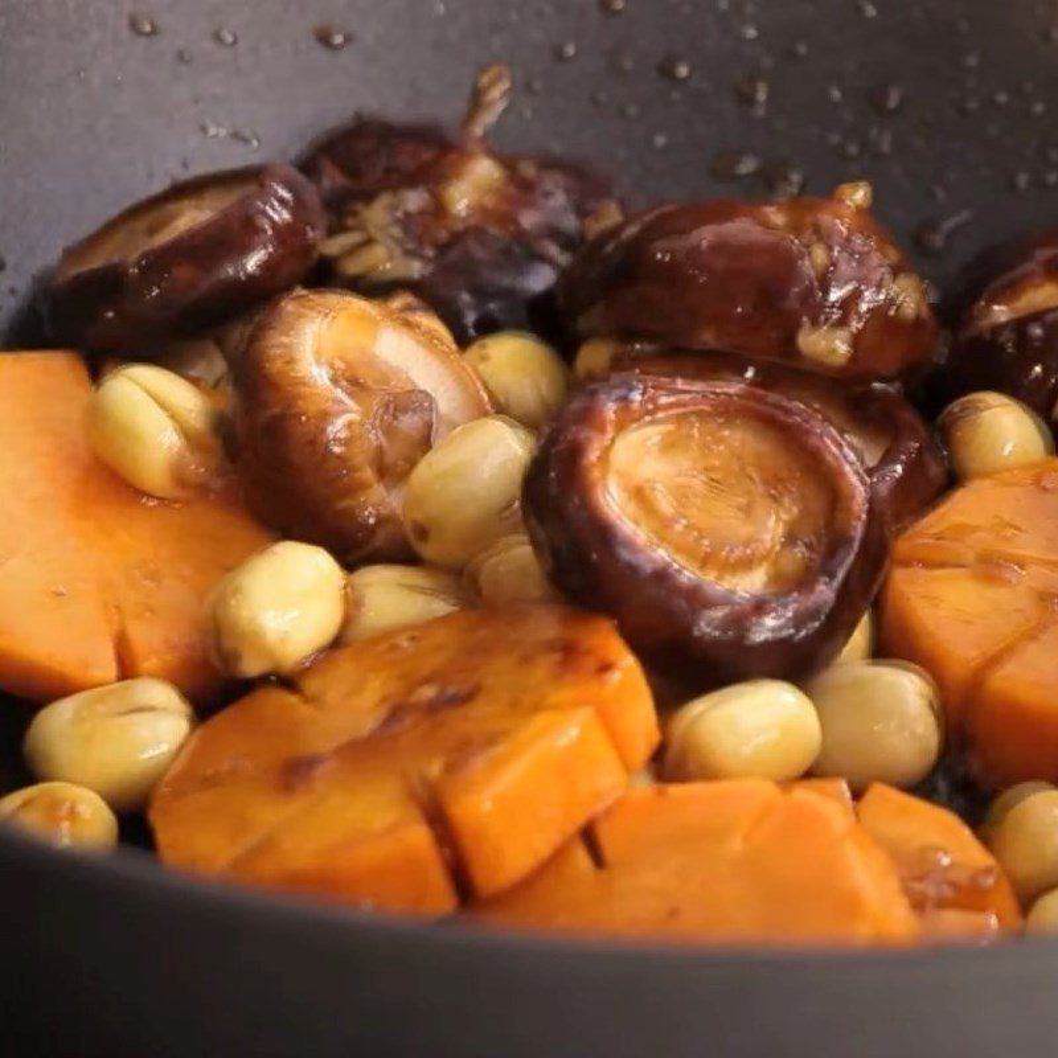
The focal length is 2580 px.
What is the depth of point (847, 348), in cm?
27.4
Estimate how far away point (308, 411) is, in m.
0.27
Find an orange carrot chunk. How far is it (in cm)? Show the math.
Position in the image: (415, 761)
Edges: (158, 836), (650, 693)
Size in pixels = √((650 − 158)² + (836 − 693)²) = 512 px
Physical size ≈ 4.5 cm
Depth = focal length × physical size / size in pixels = 2580 × 4.5 / 512 = 22.7 cm
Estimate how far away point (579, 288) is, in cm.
28.4
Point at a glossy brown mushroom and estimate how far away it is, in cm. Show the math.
Position in the image: (761, 286)
Edges: (573, 267), (927, 302)
Size in pixels = √((927 − 573)² + (302 − 267)²) = 356 px
Physical size ≈ 3.8 cm
Depth = focal length × physical size / size in pixels = 2580 × 3.8 / 356 = 27.5 cm
